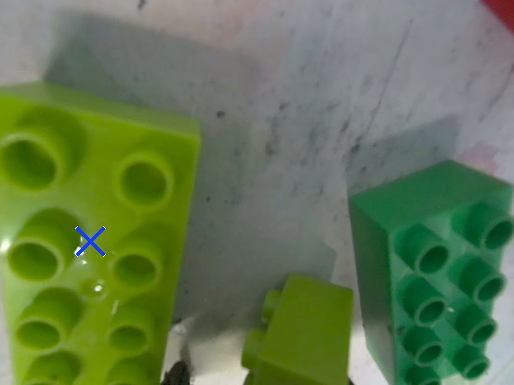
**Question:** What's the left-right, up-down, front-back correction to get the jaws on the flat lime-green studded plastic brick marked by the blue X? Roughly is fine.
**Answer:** left: 3 cm, up: 6 cm and back: 2 cm

